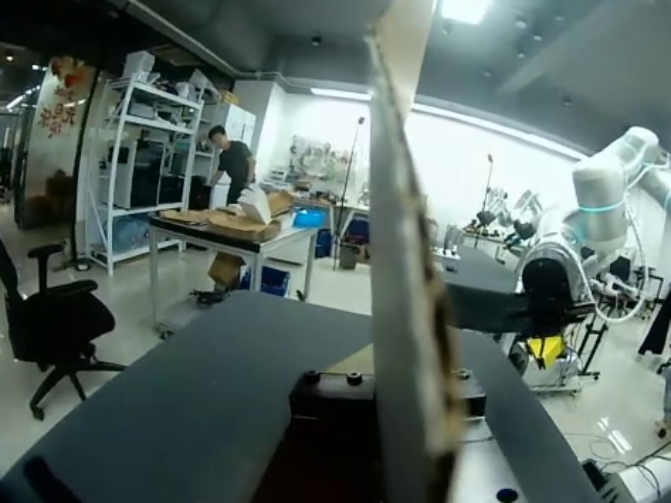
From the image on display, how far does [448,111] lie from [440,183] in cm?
122.7

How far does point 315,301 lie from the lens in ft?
8.947

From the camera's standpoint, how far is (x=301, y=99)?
469.0cm

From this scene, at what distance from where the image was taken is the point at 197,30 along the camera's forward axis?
8.586 feet

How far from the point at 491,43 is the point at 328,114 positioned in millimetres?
2869

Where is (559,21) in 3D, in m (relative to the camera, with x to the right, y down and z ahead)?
(1.887, -2.087, 1.472)

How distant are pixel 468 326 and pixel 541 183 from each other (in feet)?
15.151

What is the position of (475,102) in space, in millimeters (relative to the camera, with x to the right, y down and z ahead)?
(2133, -2365, 3890)

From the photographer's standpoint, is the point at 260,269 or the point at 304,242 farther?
the point at 304,242

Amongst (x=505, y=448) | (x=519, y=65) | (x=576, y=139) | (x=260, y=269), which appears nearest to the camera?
(x=505, y=448)

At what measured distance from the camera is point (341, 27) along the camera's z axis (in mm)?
3177

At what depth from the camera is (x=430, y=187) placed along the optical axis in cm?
455.9

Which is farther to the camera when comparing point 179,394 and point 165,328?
point 165,328

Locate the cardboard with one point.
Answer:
(409, 316)

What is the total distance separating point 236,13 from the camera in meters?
2.676

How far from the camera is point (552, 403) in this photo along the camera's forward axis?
133.4cm

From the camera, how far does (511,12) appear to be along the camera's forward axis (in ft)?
6.013

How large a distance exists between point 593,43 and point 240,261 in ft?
13.068
